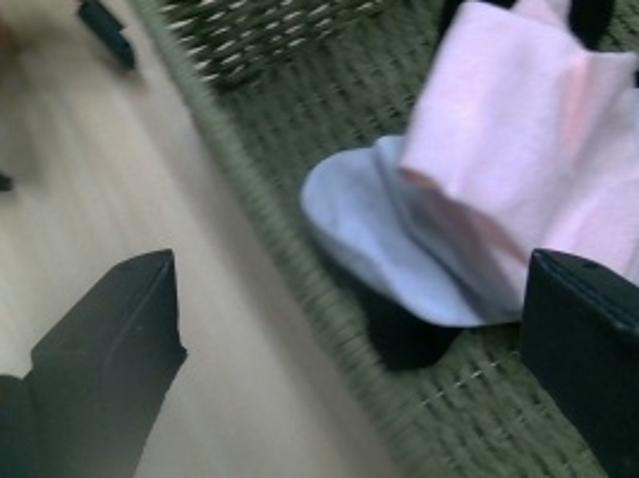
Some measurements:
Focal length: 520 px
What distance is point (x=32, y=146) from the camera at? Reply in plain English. Seen from the camera, point (x=32, y=146) lies at a depth of 28.9 centimetres.
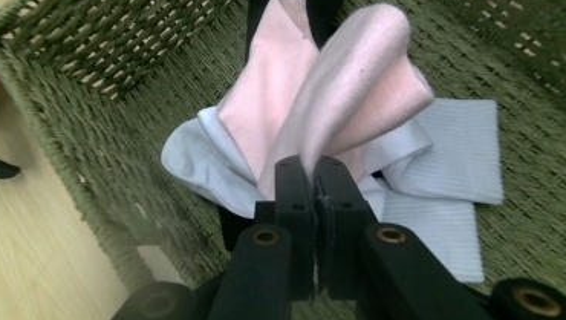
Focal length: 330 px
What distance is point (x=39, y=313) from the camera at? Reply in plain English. Seen from the camera, point (x=39, y=313) lies at a depth of 26.9 centimetres.
